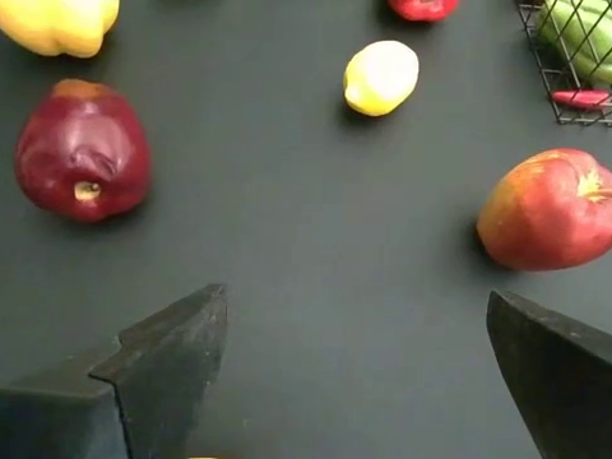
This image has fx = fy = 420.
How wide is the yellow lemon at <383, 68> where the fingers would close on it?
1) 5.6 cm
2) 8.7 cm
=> 1) 5.6 cm
